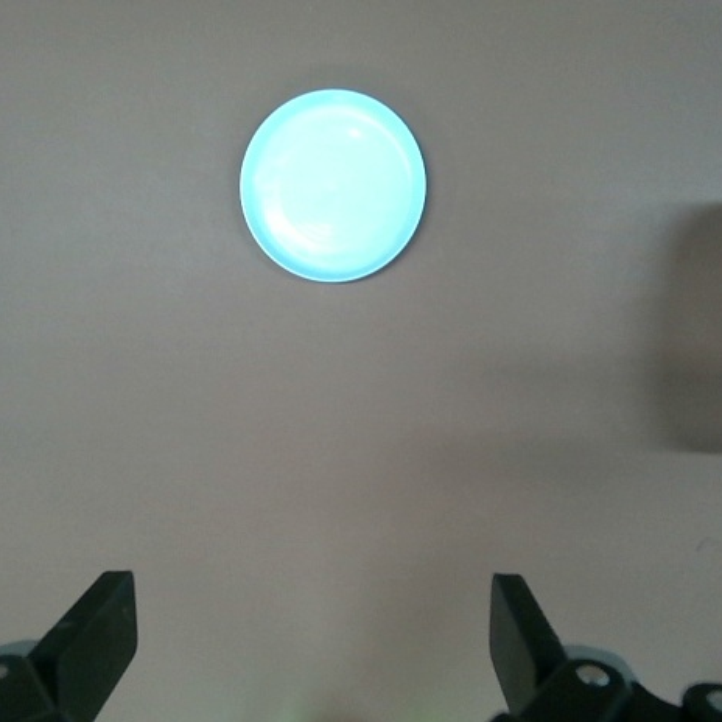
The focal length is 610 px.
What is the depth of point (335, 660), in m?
0.70
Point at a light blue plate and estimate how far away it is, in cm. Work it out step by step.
Pixel: (333, 167)
Edges: (332, 91), (332, 280)
Span in the image = 280 - 91 = 189 px
Physical span ~ 18.5 cm
Distance = focal length * physical span / span in the image = 610 * 18.5 / 189 = 59.7 cm
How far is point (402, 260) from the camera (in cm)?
62.6
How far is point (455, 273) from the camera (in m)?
0.62
